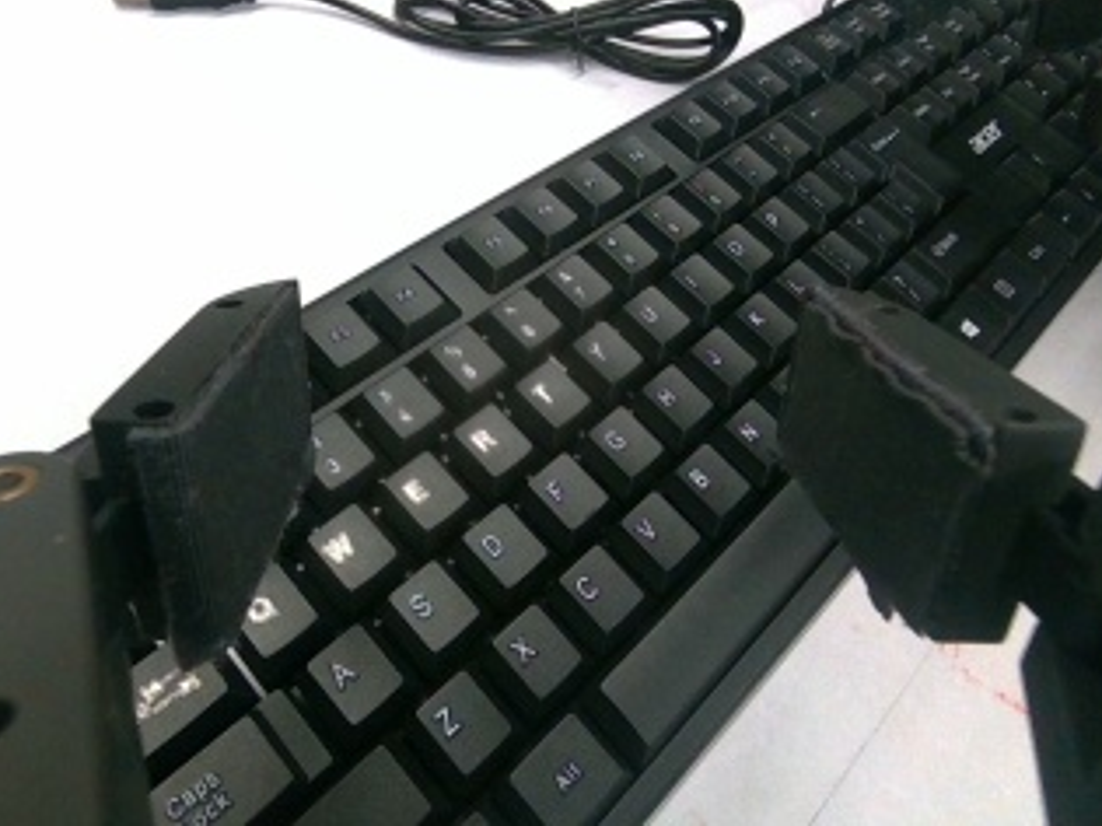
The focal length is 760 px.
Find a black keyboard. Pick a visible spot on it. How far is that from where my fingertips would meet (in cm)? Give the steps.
Where the fingertips would meet: pixel (530, 373), depth ≈ 10.8 cm
Black keyboard: pixel (551, 579), depth ≈ 15.7 cm
Forward = object depth - fingertip depth = 15.7 - 10.8 = 4.9 cm
Right of the fingertips ≈ 0.6 cm
Down from the fingertips ≈ 4.0 cm
Straight-line distance = √(forward² + right² + down²) = √(4.9² + 0.6² + 4.0²) = 6.4 cm
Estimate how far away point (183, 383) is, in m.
0.082
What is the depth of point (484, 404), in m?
0.173
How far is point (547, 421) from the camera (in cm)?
16.8
